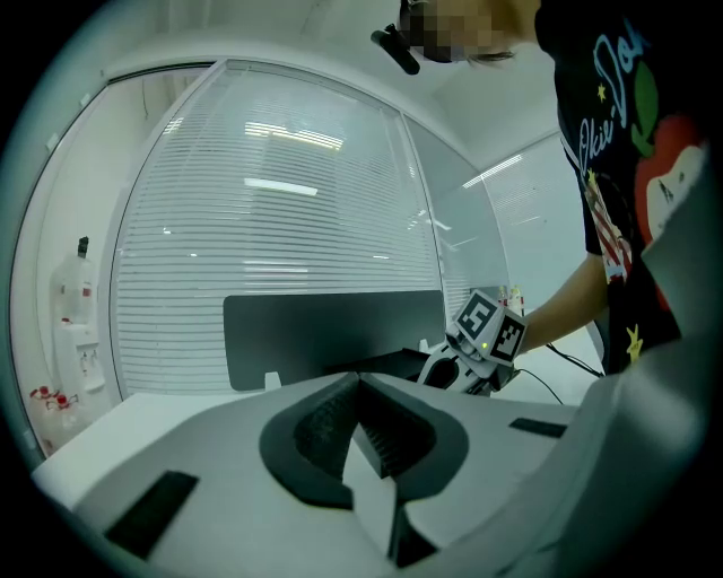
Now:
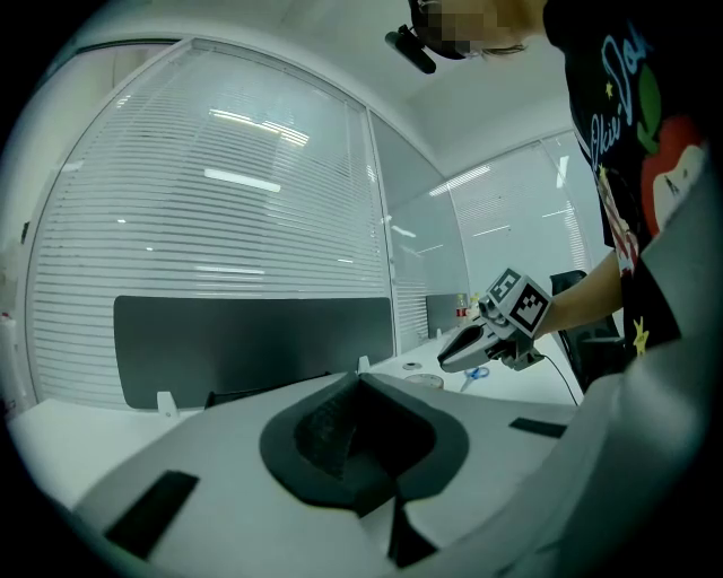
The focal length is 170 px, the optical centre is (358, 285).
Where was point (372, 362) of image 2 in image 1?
[430, 345]
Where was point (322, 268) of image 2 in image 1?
[387, 265]
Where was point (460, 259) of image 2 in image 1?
[498, 250]
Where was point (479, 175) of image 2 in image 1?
[512, 165]
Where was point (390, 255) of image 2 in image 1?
[439, 252]
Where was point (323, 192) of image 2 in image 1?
[380, 200]
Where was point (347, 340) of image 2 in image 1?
[410, 325]
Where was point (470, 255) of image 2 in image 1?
[508, 246]
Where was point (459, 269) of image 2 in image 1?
[497, 260]
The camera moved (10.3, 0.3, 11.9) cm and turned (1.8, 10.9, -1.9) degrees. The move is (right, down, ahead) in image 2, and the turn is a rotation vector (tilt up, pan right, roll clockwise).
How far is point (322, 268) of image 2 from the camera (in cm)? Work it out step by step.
In image 1: (387, 265)
Lens distortion: small
With the camera's turn undone = (387, 265) rotated by (-1.8, -10.9, 1.9) degrees = (355, 271)
Parallax in x = 355 − 322 = 33 px
Pixels from centre = 355 − 358 = -3 px
Depth = (focal length × move right − pixels from centre × move ahead) / parallax = (170 × 10.3 − (-3) × 11.9) / 33 = (1751 − (-35.7)) / 33 = 1786.7 / 33 = 54.1 cm
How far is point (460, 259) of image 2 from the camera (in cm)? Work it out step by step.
In image 1: (498, 250)
Lens distortion: too large to triangulate
Depth by eye ≈ 144.5 cm
